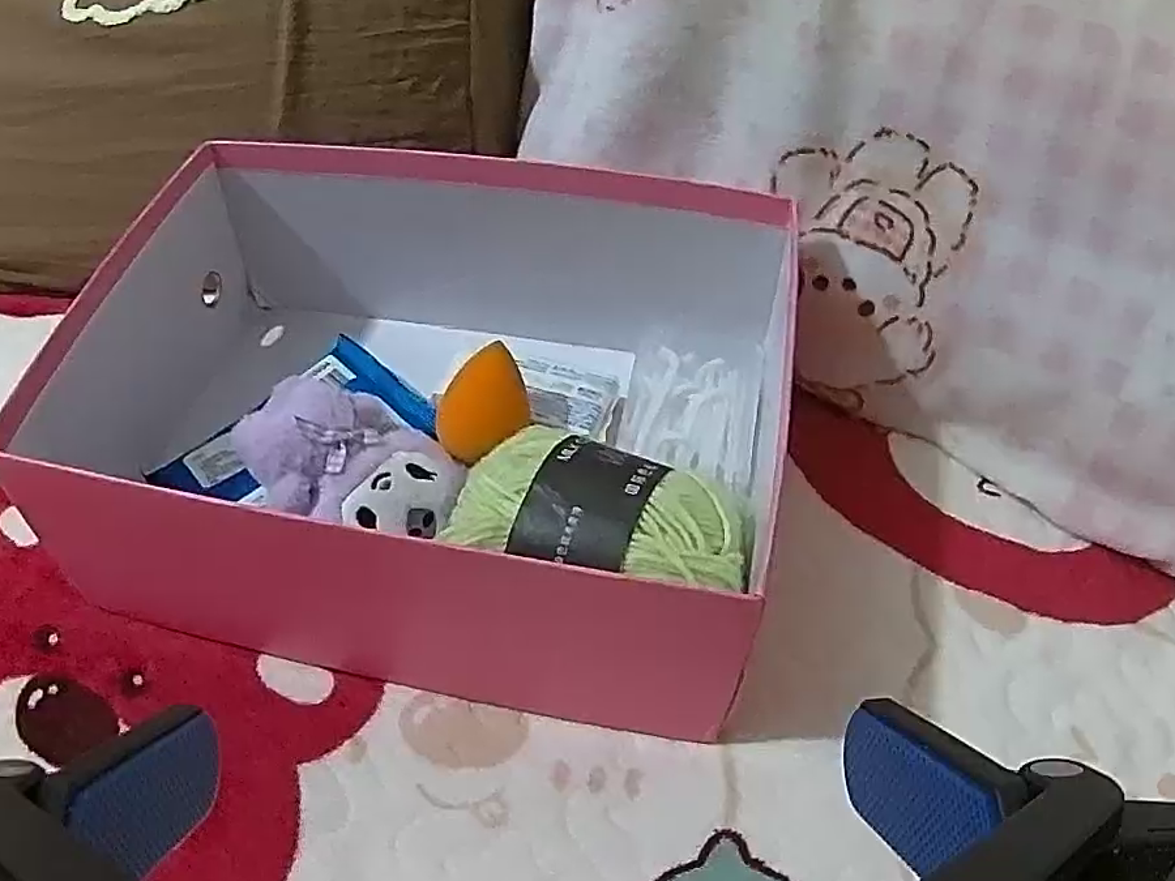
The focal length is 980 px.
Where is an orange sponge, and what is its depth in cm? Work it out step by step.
Pixel: (483, 401)
Edges: (436, 434), (521, 375)
Size in the image = sqrt((521 - 436)**2 + (434 - 375)**2) = 103 px
Actual size ~ 4.3 cm
Depth = focal length * actual size / size in the image = 980 * 4.3 / 103 = 40.9 cm
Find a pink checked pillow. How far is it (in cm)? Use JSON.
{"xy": [1055, 112], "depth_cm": 34.1}
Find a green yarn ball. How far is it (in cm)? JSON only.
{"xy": [595, 509], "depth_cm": 34.0}
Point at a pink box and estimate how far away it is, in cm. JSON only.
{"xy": [404, 618], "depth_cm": 32.9}
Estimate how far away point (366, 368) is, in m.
0.453
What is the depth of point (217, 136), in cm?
46.4
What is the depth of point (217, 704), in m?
0.371
